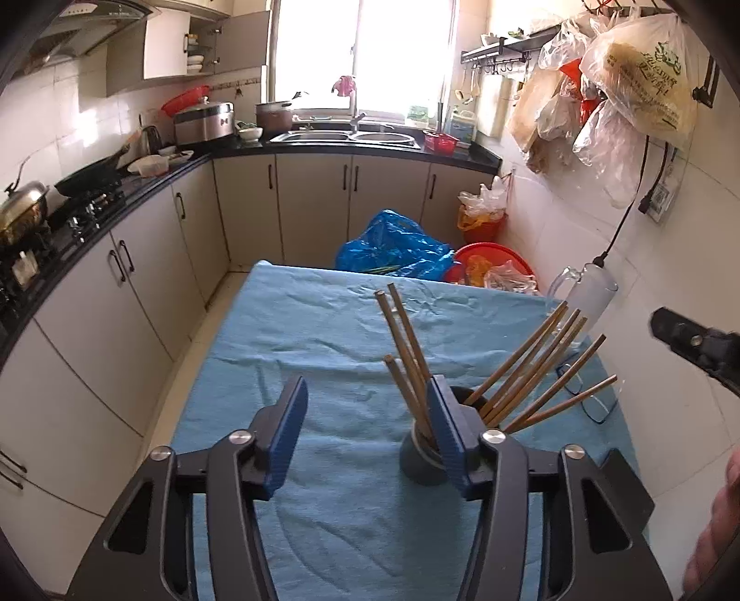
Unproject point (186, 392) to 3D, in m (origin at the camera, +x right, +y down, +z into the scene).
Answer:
(-0.796, 0.372, 1.026)

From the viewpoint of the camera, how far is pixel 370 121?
1476 millimetres

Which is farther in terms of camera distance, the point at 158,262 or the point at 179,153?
the point at 179,153

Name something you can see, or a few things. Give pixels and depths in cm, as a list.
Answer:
- blue-clothed table (287, 323): 42.9 cm

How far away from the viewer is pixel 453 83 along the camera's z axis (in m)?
1.24

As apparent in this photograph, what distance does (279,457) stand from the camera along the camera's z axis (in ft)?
0.25

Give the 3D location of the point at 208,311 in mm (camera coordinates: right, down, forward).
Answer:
(-874, 19, 1385)

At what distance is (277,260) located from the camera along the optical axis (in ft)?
5.22

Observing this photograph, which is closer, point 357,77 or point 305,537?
point 305,537

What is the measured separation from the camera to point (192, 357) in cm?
116.7

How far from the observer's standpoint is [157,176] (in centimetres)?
84.3

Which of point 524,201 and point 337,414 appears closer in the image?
point 337,414

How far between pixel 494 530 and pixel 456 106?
182.4 centimetres

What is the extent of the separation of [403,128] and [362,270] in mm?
1209

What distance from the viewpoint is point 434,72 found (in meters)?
1.29

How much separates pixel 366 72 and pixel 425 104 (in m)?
0.43

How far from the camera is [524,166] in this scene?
0.92 m

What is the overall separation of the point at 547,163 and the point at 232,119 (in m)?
1.50
